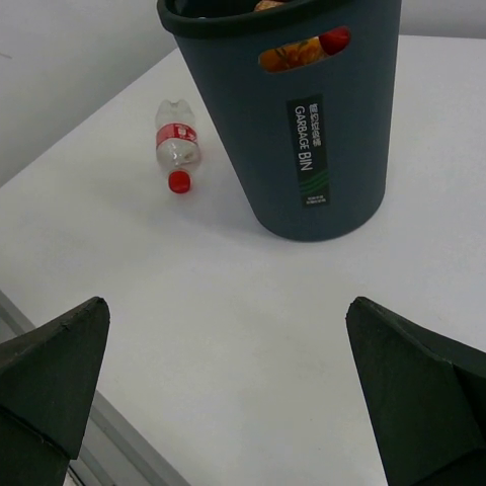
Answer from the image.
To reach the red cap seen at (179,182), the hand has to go left.
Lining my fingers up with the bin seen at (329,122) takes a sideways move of 7.7 centimetres to the right.
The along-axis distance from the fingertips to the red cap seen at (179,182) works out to 31.8 centimetres.
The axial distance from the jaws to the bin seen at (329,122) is 19.0 centimetres.
